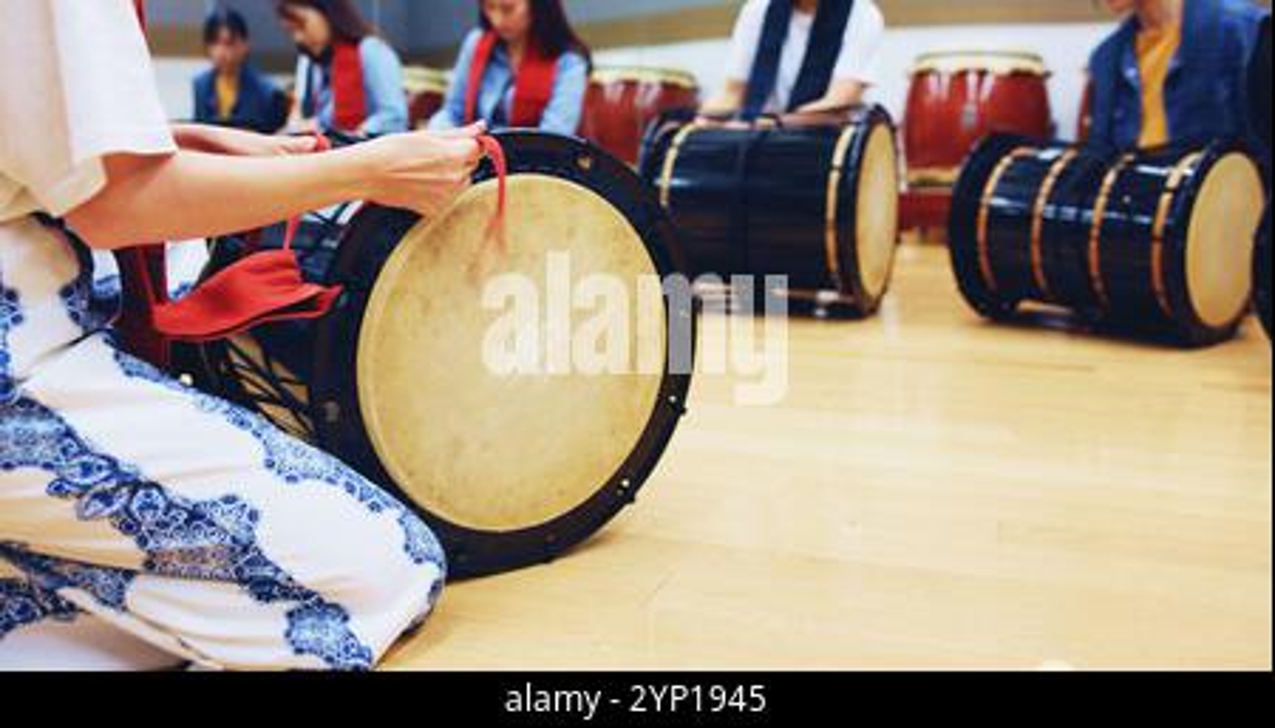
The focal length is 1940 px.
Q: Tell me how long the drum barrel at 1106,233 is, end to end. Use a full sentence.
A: End to end, the drum barrel at 1106,233 spans about 55 centimeters.
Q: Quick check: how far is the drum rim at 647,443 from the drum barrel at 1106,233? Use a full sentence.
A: The distance separating the drum rim at 647,443 and the drum barrel at 1106,233 is roughly 159 centimeters.
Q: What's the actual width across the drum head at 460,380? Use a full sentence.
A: Measured across, the drum head at 460,380 comes to 39 centimeters.
